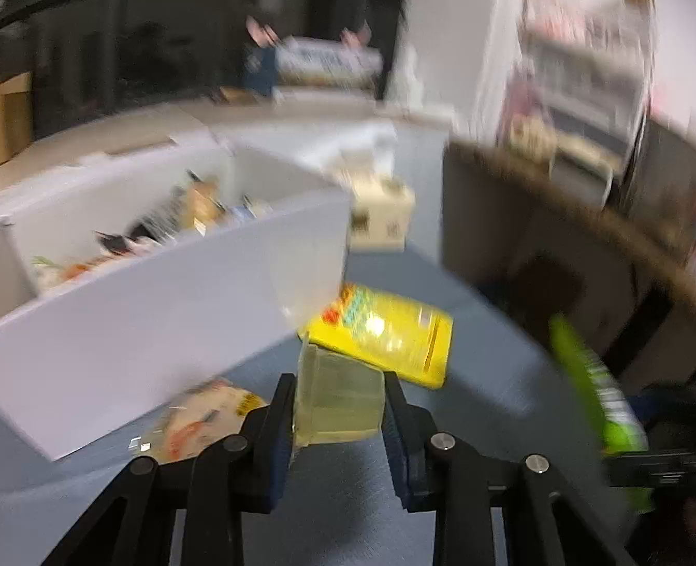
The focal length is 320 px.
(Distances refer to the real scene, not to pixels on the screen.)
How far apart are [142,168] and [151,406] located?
24.0cm

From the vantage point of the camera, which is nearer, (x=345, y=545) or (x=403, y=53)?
(x=345, y=545)

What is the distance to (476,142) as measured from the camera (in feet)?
1.994

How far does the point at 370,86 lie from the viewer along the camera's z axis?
0.755 meters

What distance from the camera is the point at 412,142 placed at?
1.841 feet

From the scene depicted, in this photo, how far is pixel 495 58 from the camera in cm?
53.2

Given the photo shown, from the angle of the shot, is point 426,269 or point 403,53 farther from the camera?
point 403,53

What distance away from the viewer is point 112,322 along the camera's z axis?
13.5 cm

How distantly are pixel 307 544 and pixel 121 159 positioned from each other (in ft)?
1.390

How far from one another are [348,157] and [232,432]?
295 millimetres

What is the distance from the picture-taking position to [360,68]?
0.704 meters

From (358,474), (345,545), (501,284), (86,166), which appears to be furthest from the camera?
(501,284)

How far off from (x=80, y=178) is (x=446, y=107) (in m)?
0.735

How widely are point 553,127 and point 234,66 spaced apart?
88.6 cm

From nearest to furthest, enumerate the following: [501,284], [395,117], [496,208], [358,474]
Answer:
[358,474], [395,117], [496,208], [501,284]

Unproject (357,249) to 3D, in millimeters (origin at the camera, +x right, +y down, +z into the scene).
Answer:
(12, -41, 389)

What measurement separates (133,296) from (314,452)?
14.7cm

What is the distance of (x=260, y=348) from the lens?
0.804ft

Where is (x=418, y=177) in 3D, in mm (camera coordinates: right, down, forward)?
(145, -219, 622)

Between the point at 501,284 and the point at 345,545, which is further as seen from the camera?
the point at 501,284

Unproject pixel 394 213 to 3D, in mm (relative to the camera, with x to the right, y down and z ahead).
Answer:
(55, -81, 367)

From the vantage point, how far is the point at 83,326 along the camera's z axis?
12.2 cm

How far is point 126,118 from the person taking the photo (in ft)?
1.650
